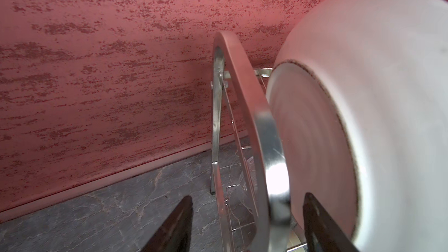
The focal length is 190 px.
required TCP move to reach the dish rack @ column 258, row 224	right by 7 mm / down by 15 mm / back by 0 mm
